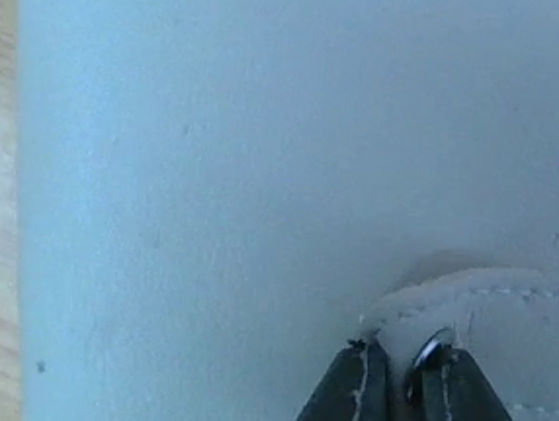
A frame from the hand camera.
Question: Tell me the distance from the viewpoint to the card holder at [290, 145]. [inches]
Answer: Looks like 3.7 in.

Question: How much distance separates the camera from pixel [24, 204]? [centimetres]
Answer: 10.5 cm.

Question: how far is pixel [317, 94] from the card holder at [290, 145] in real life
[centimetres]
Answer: I get 0.7 cm.

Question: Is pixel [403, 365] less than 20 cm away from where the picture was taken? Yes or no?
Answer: Yes.

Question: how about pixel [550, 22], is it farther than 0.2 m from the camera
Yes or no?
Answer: No.

